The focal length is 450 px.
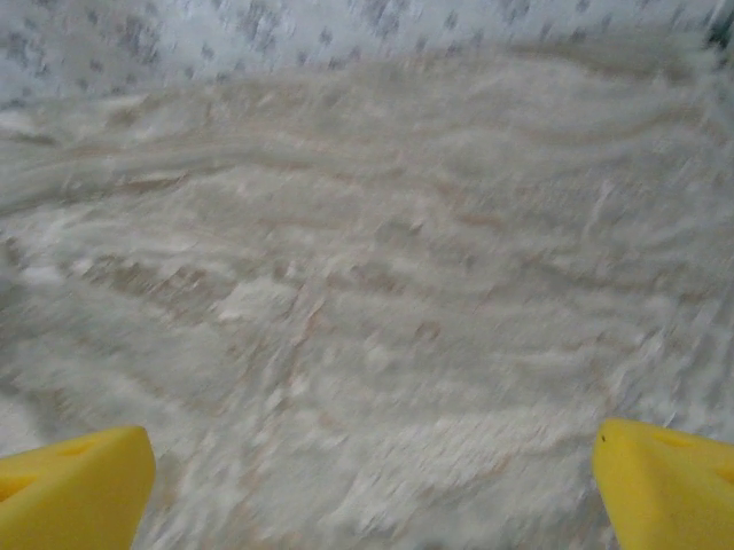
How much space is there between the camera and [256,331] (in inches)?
11.62

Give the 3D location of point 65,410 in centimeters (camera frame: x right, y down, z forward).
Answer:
(-19.5, 8.8, 28.5)

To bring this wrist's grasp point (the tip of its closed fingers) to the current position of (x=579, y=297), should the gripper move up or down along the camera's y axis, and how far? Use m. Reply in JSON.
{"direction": "up", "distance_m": 0.021}

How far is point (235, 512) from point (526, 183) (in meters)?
0.285

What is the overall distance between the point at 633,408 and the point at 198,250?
30.1cm

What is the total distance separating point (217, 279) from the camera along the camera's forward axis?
31.9cm

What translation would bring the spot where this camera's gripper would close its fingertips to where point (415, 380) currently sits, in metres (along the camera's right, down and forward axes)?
(0.027, 0.028, 0.174)

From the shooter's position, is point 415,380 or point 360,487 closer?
point 360,487

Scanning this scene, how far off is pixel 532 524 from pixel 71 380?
0.295m

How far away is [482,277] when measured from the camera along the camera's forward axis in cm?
29.5

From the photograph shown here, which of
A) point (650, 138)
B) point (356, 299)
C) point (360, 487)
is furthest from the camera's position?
point (650, 138)

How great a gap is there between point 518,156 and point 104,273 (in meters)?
0.324

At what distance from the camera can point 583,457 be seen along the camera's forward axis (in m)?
0.238

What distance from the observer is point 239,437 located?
26.4 centimetres

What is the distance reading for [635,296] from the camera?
276 mm

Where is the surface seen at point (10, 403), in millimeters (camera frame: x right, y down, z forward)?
(-236, 85, 292)

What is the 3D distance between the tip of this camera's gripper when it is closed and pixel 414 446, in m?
0.170

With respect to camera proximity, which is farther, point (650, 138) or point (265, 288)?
point (650, 138)

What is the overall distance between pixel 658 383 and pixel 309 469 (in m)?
0.203

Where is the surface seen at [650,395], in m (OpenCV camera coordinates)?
(0.157, 0.068, 0.248)

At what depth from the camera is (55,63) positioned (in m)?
0.387

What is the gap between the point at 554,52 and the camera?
38.6 cm

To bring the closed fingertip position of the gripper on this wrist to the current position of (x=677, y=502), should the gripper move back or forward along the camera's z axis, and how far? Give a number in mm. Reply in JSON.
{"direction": "back", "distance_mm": 23}

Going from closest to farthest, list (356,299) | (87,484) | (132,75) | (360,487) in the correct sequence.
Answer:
(87,484)
(360,487)
(356,299)
(132,75)

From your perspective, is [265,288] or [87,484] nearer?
[87,484]

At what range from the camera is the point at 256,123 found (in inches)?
15.31

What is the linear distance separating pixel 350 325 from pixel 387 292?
0.033m
